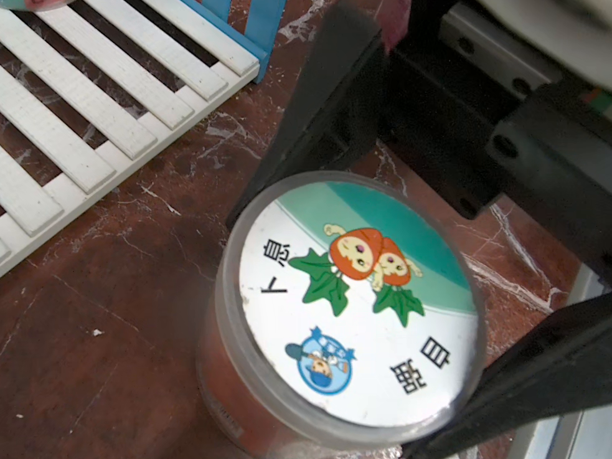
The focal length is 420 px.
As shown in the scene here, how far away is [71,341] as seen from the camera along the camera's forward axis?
17.1 cm

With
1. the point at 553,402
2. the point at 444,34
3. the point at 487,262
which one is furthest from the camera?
the point at 487,262

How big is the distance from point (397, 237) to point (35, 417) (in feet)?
0.518

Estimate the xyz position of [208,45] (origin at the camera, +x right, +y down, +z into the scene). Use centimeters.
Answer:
(-6.4, -11.1, 26.8)

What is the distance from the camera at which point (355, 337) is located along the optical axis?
12.5 centimetres

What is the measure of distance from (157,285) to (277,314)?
10.3 cm

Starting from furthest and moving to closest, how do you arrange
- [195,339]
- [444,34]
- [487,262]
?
1. [487,262]
2. [195,339]
3. [444,34]

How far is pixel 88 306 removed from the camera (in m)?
0.182

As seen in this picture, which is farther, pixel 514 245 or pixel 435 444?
pixel 514 245

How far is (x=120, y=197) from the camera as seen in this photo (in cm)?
21.6

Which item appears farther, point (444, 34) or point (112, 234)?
point (112, 234)

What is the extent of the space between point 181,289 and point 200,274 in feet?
0.041

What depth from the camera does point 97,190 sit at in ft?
0.647

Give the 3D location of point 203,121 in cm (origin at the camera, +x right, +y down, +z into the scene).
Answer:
(-6.6, -6.4, 26.2)

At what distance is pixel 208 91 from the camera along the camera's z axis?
0.817ft

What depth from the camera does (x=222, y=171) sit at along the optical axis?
9.72 inches

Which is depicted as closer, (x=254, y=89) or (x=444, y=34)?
(x=444, y=34)

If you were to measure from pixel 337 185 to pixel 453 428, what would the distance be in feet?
0.251

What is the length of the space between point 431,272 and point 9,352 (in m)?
0.173

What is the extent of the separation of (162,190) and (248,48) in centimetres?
11.1

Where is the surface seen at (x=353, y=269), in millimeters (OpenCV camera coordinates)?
(13, 12, 136)

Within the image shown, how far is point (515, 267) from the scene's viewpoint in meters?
0.284

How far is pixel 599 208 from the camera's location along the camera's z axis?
122 mm
